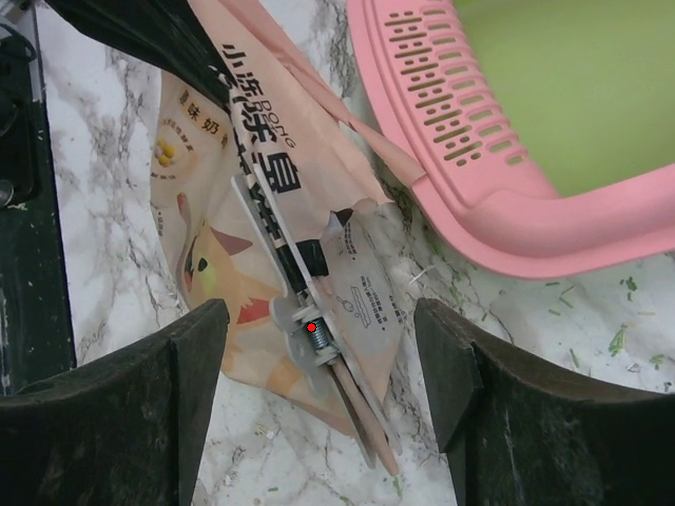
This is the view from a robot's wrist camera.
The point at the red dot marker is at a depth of 17 centimetres.
